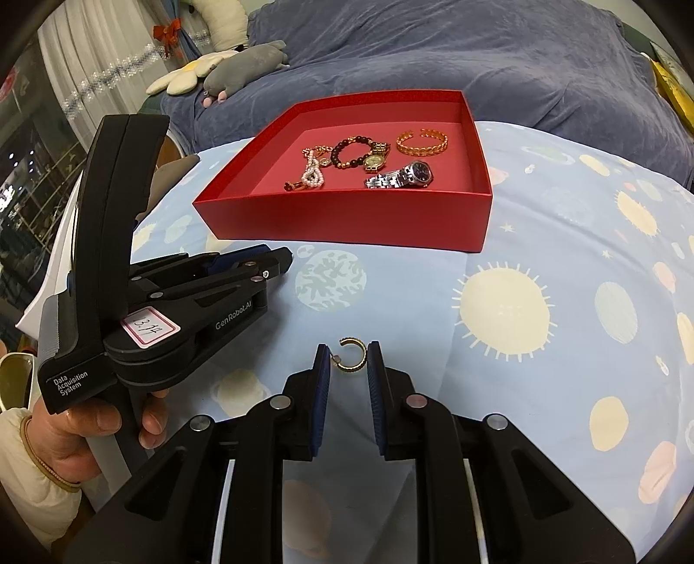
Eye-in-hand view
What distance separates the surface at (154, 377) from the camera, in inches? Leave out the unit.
3
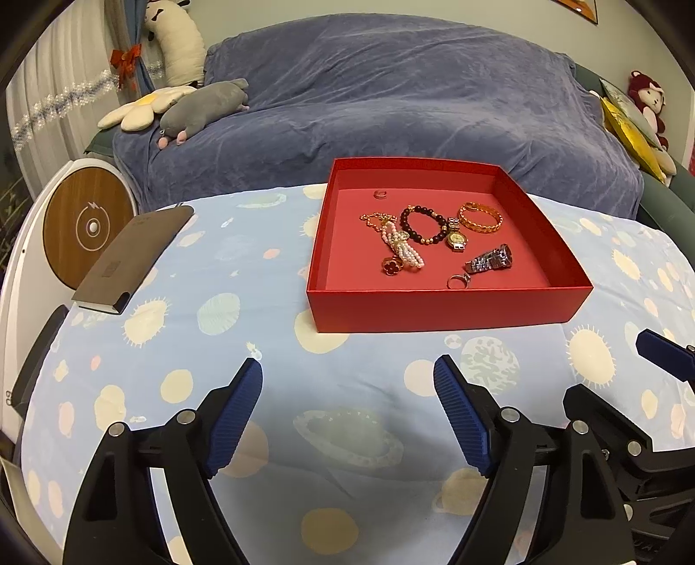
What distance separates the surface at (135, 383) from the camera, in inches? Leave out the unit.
7
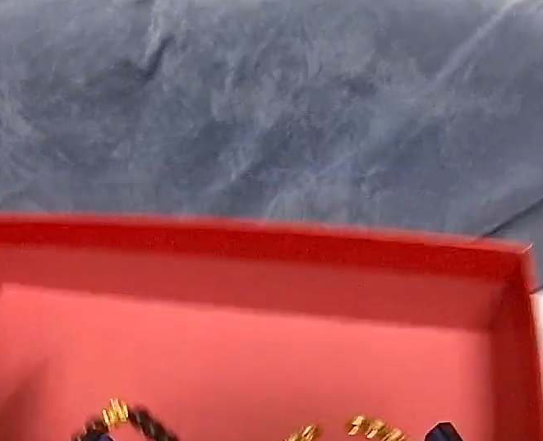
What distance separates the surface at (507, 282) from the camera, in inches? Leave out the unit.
6
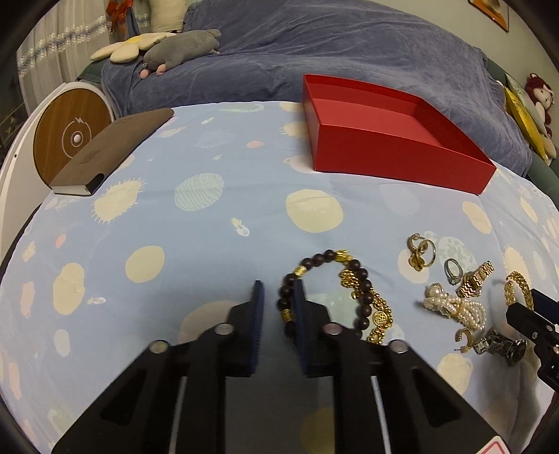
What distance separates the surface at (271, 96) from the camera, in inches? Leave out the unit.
26
